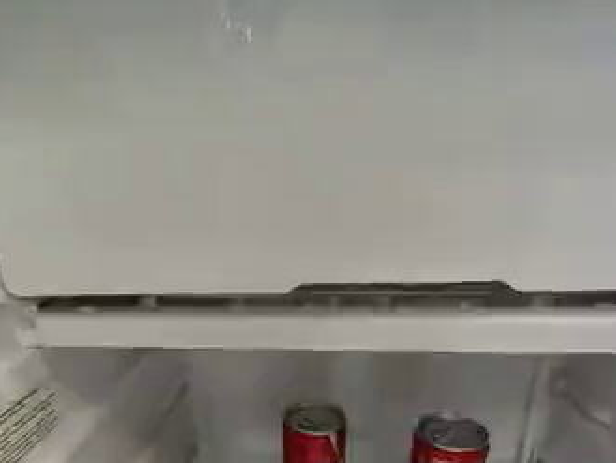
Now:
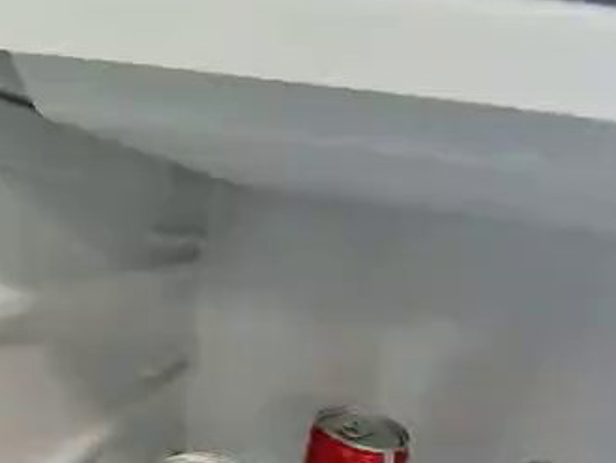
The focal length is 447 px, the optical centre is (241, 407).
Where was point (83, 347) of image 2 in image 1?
[128, 414]
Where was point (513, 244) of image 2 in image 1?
hidden
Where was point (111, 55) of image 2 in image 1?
[148, 344]
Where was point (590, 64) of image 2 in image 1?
[329, 333]
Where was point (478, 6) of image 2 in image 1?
[284, 321]
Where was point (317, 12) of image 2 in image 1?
[227, 326]
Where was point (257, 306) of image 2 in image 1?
hidden
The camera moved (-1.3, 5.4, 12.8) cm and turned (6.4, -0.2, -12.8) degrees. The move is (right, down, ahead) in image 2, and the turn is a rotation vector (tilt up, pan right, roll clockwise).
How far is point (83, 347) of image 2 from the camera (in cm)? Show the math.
In image 1: (128, 414)
Lens distortion: small
Without the rotation = (128, 414) rotated by (-6.4, 0.2, 12.8) degrees = (125, 439)
Shift in y = 439 - 347 = 92 px
Pixels from centre = 439 - 407 = 32 px
Depth = (focal length * move down - pixels from centre * move ahead) / shift = (447 * 5.4 - 32 * 12.8) / 92 = (2413.8 - 409.6) / 92 = 2004.2 / 92 = 21.8 cm
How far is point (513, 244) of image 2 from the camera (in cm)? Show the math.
In image 1: hidden, so can't triangulate
Depth by eye: about 30.4 cm
